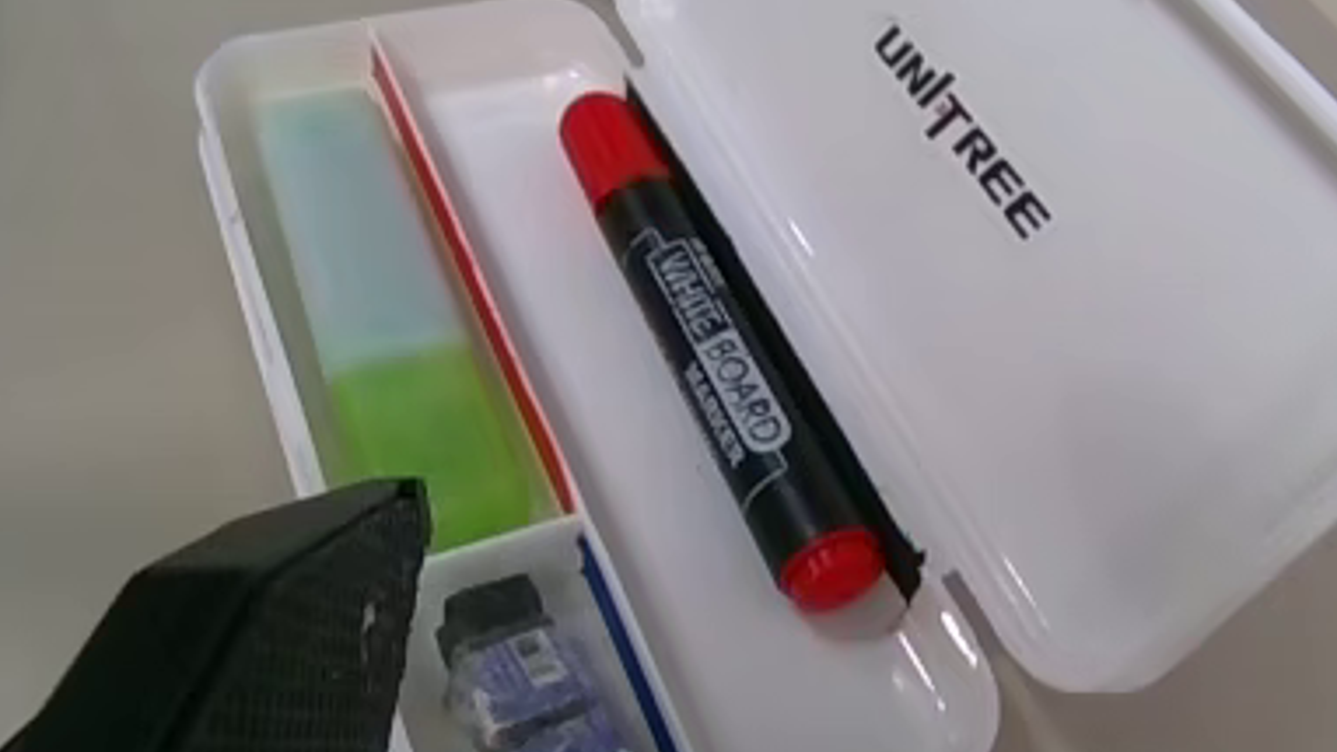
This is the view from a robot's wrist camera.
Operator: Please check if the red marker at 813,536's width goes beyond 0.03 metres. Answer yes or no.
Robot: No.
